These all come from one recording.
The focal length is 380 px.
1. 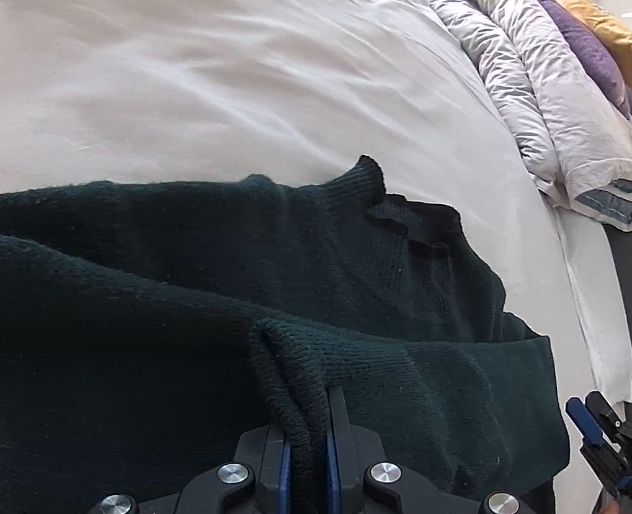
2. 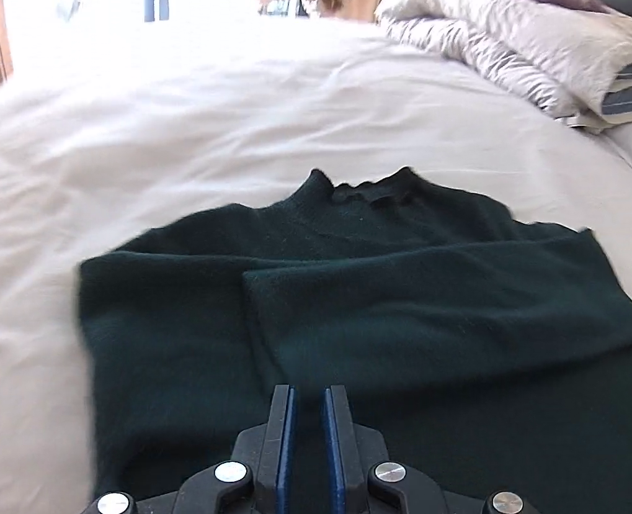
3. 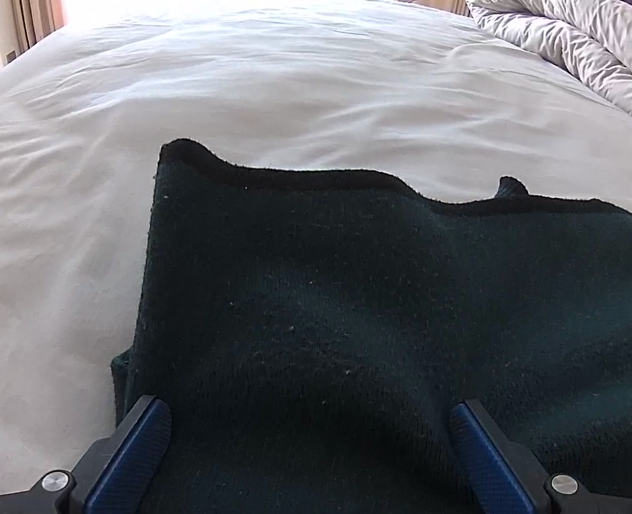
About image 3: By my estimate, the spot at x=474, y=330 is 15 cm from the camera.
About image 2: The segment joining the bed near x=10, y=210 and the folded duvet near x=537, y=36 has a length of 121 cm.
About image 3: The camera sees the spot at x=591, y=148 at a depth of 39 cm.
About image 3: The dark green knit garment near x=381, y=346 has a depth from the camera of 13 cm.
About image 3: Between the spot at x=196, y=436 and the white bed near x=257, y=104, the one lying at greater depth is the white bed near x=257, y=104.
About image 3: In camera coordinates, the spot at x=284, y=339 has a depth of 12 cm.
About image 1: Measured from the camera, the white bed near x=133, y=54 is 16 cm away.
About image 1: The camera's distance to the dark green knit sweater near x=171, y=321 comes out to 12 cm.
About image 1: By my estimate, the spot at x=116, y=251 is 13 cm from the camera.
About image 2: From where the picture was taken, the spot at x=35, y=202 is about 32 cm away.
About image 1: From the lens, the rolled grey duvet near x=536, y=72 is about 87 cm away.
